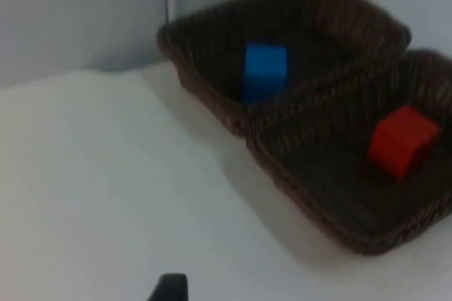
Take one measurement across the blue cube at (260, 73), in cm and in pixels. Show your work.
Physical span ~ 5.0 cm
Edges: (243, 73), (287, 73)
Apparent span = 287 - 243 = 44 px
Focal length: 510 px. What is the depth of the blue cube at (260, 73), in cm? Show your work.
Distance = focal length * physical span / apparent span = 510 * 5.0 / 44 = 58.0 cm
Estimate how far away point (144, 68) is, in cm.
70.8
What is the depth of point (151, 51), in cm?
73.0
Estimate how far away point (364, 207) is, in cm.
53.7
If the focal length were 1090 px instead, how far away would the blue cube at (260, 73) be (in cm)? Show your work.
Distance = focal length * physical span / apparent span = 1090 * 5.0 / 44 = 123.9 cm
